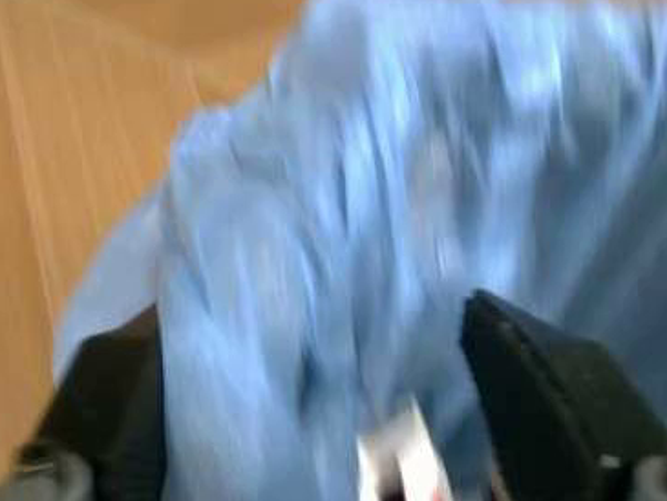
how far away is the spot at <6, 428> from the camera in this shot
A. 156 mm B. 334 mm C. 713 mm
B
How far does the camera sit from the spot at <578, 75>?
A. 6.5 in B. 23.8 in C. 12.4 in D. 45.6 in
A
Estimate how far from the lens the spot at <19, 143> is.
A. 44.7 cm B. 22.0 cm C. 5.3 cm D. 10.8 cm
A
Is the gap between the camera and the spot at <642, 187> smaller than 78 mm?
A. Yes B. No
B
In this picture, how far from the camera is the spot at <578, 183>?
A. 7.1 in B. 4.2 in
A
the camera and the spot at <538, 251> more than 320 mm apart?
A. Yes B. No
B
